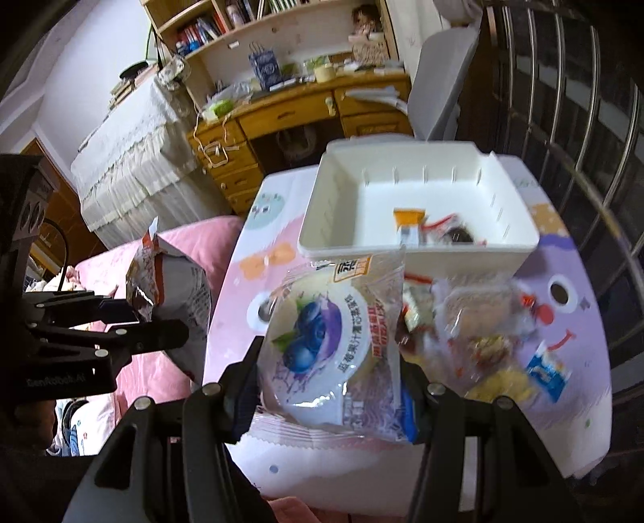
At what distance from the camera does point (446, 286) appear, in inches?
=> 12.1
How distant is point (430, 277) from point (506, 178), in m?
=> 0.208
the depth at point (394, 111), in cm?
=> 91.8
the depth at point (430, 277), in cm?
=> 31.2
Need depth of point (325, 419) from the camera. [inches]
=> 3.0
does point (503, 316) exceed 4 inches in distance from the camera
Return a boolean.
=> true
